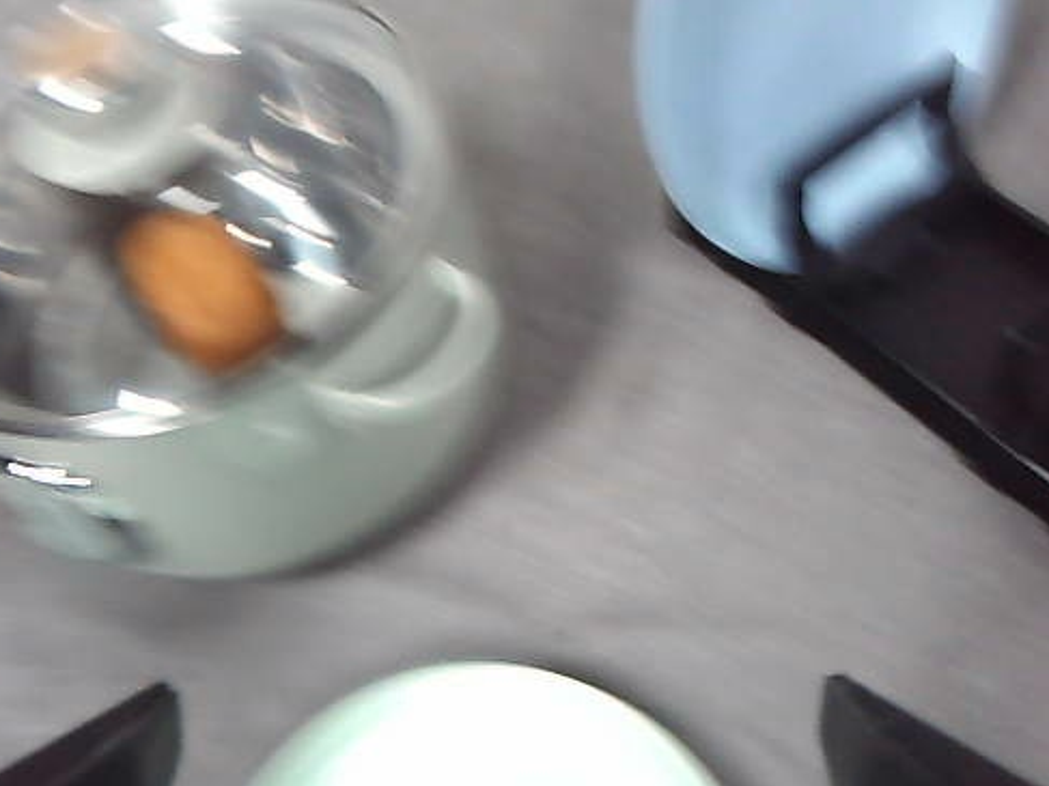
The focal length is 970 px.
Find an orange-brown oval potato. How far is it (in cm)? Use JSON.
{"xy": [203, 287], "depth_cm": 41.9}
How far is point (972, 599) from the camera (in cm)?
39.4
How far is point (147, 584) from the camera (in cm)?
46.1
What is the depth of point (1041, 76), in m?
0.529
